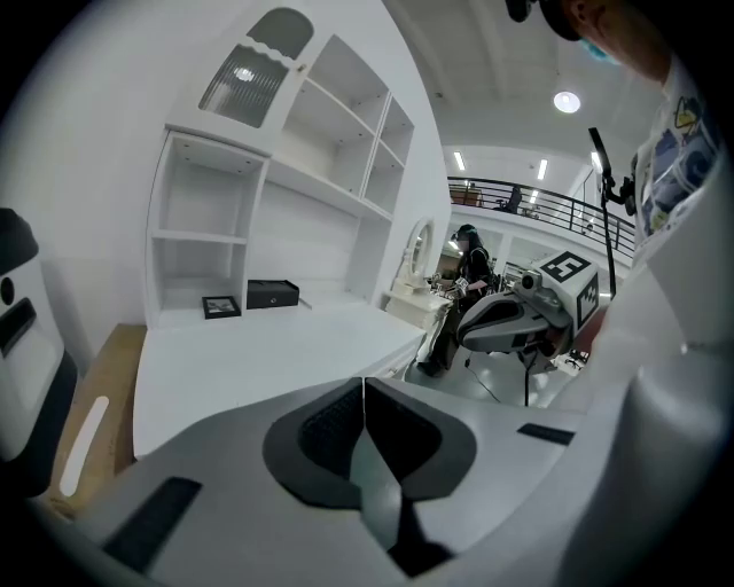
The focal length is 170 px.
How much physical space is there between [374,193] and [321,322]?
0.787 m

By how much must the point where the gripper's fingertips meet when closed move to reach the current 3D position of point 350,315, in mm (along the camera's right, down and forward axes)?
(-77, 50, 659)

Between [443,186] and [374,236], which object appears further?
[443,186]

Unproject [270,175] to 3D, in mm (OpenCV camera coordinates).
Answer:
(-348, -428, 515)

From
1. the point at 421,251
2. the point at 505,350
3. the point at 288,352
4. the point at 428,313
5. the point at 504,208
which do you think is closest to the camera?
the point at 505,350

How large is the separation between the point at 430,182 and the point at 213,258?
1886 millimetres

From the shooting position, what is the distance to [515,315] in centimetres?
16.7

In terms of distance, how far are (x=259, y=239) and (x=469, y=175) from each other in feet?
17.213

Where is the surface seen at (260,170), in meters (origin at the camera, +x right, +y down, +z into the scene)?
(-0.294, -0.345, 0.382)

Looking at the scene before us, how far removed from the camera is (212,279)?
1.760ft

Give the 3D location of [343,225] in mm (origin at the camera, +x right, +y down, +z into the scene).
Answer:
(-128, -392, 959)

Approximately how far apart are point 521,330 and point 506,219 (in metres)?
4.753

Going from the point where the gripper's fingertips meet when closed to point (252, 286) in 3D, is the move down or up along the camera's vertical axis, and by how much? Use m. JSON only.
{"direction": "up", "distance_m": 0.079}

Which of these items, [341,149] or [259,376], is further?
[341,149]

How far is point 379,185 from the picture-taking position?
90.7cm

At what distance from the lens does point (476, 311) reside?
20.3cm

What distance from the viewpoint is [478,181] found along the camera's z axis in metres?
3.588

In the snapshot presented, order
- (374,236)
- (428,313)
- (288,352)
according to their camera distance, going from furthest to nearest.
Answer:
(428,313) > (374,236) > (288,352)

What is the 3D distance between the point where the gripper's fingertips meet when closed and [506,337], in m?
0.148

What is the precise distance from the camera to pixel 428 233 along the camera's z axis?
5.774ft

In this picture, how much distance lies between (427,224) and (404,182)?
36.63 inches

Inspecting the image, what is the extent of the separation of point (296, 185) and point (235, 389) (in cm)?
70.3

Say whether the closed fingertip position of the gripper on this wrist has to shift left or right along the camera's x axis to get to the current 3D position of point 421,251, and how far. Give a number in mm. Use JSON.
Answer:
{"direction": "right", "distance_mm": 588}

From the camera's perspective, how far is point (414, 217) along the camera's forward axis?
59.52 inches

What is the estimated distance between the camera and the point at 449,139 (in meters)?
3.275

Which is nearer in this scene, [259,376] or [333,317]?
[259,376]

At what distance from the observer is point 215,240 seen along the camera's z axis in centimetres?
35.8
